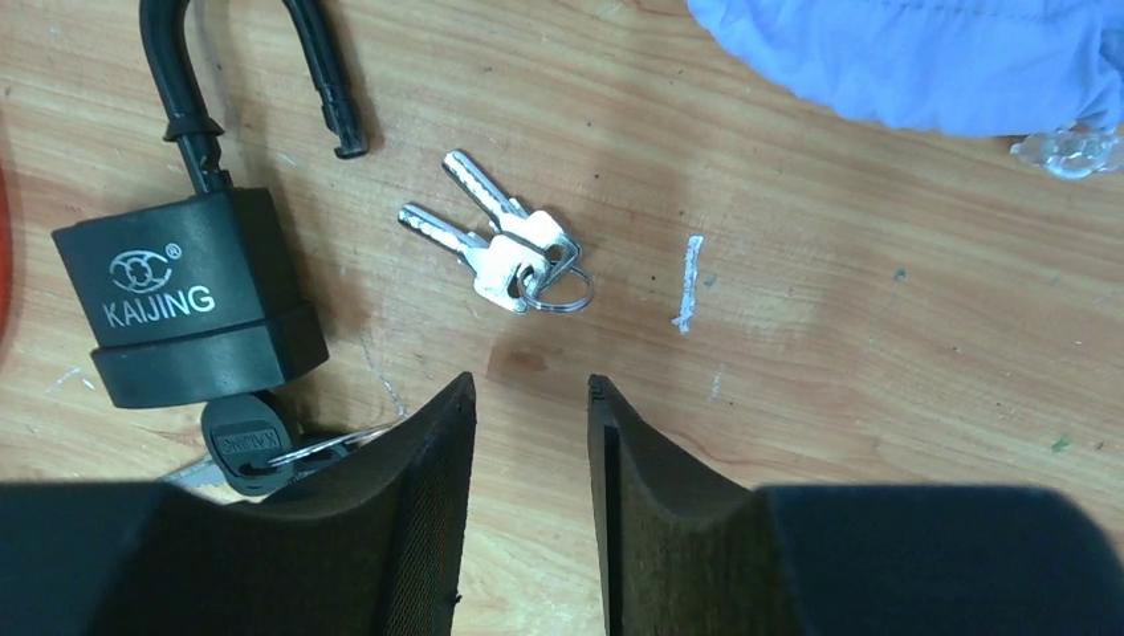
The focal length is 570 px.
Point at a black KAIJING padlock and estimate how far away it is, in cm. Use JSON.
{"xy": [200, 314], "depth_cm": 13.4}
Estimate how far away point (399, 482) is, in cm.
8.0
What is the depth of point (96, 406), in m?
0.18
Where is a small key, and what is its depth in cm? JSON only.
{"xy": [505, 261], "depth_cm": 14.4}
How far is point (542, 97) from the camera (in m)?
0.14
